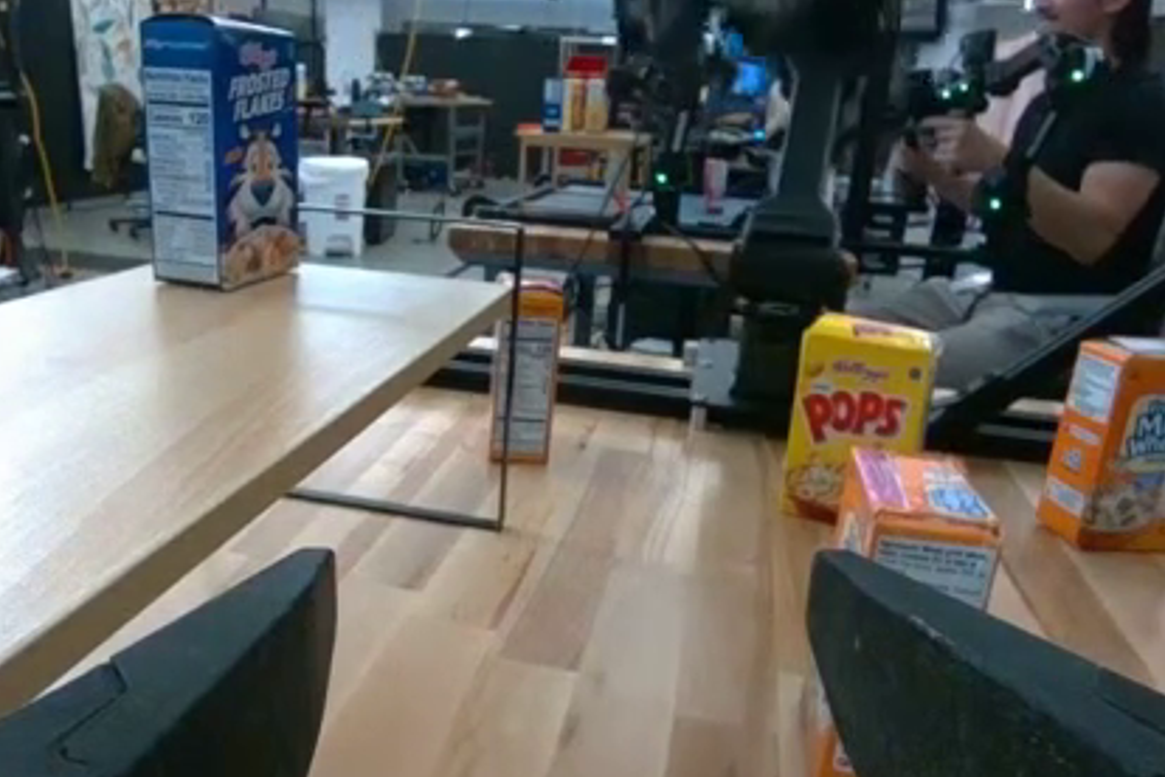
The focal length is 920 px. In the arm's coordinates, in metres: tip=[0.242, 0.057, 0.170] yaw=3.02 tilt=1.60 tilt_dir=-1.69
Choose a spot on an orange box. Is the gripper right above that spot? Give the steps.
Orange box: pixel (918, 522)
Going straight down, the gripper lands: below the picture
Offset right in the picture ≈ 0.129 m
Offset up in the picture ≈ 0.177 m
Picture right, in the arm's axes = (cos(yaw), sin(yaw)) = (cos(3.02), sin(3.02)) = (-0.993, 0.121)
Picture up, in the arm's axes = (-sin(yaw), cos(yaw)) = (-0.121, -0.993)
Move = offset right * picture right + offset up * picture up = 0.129 * (-0.993, 0.121) + 0.177 * (-0.121, -0.993) = (-0.150, -0.160) m
Target = tip + move = (0.242, 0.057) + (-0.150, -0.160) = (0.092, -0.103) m
Distance to move = sqrt((-0.150)^2 + (-0.160)^2) = 0.219 m
Lined up (within 0.02 m)? 0.219 >= 0.02, so no
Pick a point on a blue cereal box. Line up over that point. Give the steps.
Blue cereal box: pixel (218, 74)
Going straight down, the gripper lands: below the picture
Offset right in the picture ≈ -0.142 m
Offset up in the picture ≈ 0.342 m
Picture right, in the arm's axes = (cos(yaw), sin(yaw)) = (cos(3.02), sin(3.02)) = (-0.993, 0.121)
Picture up, in the arm's axes = (-sin(yaw), cos(yaw)) = (-0.121, -0.993)
Move = offset right * picture right + offset up * picture up = -0.142 * (-0.993, 0.121) + 0.342 * (-0.121, -0.993) = (0.100, -0.357) m
Target = tip + move = (0.242, 0.057) + (0.100, -0.357) = (0.342, -0.300) m
Distance to move = sqrt(0.100^2 + (-0.357)^2) = 0.371 m
Lined up before the move (within 0.02 m)? 0.371 >= 0.02, so no
